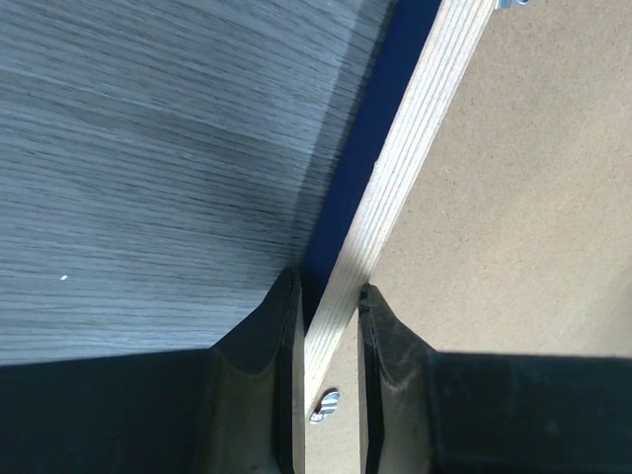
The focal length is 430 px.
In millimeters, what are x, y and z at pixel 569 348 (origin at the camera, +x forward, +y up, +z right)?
(259, -71, 161)

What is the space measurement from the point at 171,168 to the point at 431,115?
0.237ft

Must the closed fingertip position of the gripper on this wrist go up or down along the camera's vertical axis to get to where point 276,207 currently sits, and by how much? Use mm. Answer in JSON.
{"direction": "up", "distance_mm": 28}

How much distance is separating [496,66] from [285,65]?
2.48 inches

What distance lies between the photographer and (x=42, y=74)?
0.10 meters

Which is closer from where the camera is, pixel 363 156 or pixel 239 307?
pixel 363 156

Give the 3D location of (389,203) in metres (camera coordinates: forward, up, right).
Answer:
(0.130, 0.010, 0.023)

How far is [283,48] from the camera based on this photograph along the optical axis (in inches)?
4.26

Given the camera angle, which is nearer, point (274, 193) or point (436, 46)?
point (436, 46)

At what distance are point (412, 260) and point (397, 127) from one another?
61mm

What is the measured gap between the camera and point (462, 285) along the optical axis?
0.593 feet

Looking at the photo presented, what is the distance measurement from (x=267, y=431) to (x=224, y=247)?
70mm

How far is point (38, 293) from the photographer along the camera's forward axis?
12.3 centimetres

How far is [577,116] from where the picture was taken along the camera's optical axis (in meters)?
0.14

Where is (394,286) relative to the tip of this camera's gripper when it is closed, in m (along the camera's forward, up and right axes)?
(0.017, -0.001, 0.024)

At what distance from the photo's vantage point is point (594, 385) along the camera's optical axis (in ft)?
0.10

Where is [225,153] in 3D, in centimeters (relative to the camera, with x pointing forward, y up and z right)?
(11.9, 2.3, -2.4)

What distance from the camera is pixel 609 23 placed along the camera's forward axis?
128mm

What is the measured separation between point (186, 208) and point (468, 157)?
9.1cm

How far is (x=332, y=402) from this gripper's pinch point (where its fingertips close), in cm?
7.5

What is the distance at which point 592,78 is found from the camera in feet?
0.45

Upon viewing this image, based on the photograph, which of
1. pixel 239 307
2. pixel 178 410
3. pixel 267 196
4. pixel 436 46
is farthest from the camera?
pixel 239 307

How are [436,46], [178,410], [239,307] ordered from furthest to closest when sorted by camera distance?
1. [239,307]
2. [436,46]
3. [178,410]

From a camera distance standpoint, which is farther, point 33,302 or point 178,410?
point 33,302

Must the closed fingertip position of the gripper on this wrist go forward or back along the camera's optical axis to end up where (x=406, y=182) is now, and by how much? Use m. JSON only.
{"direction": "back", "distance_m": 0.021}

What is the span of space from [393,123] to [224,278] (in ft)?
0.24

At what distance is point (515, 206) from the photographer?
16.2 centimetres
